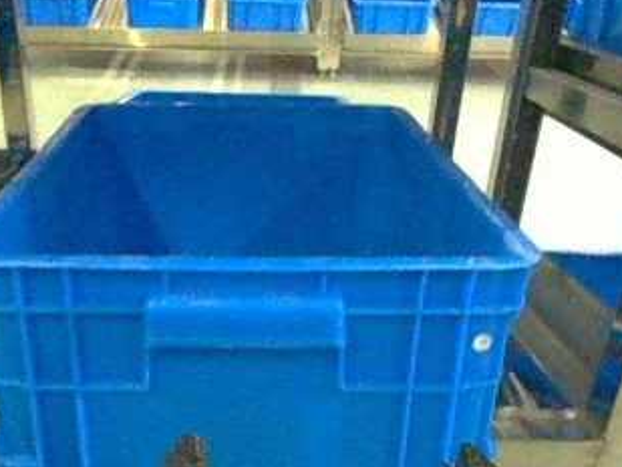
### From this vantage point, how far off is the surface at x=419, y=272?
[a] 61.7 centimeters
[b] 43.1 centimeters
[b] 43.1 centimeters

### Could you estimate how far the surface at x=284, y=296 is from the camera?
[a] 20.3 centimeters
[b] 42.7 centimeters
[b] 42.7 centimeters

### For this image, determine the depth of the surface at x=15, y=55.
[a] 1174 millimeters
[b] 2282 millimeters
[a] 1174 millimeters

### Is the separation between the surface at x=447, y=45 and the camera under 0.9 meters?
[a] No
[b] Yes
[a] No

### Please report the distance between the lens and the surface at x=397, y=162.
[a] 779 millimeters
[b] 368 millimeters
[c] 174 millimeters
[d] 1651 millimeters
[a] 779 millimeters

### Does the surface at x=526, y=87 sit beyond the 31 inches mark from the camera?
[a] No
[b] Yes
[b] Yes

